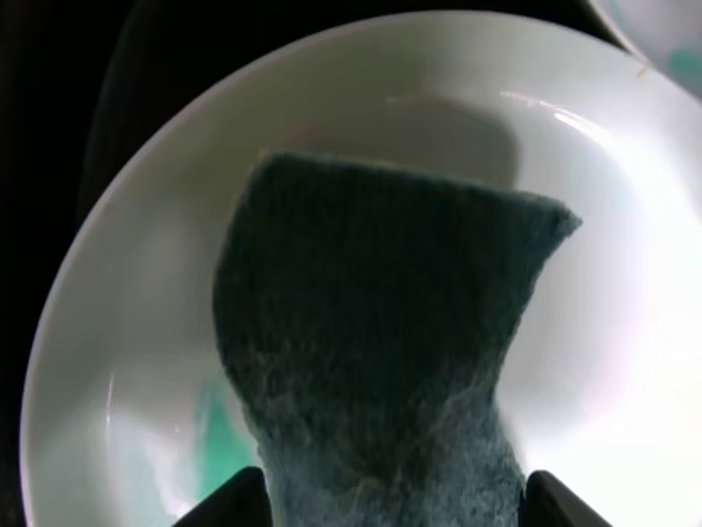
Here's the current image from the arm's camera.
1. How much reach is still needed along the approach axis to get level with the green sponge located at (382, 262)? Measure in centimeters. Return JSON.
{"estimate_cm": 3.0}
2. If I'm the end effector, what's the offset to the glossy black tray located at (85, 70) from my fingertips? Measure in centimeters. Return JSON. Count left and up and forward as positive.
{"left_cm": 6.4, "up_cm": 6.6, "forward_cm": 5.3}
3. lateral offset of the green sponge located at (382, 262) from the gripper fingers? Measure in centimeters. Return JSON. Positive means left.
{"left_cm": 0.2}
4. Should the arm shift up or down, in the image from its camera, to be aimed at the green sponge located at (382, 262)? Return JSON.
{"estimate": "up"}
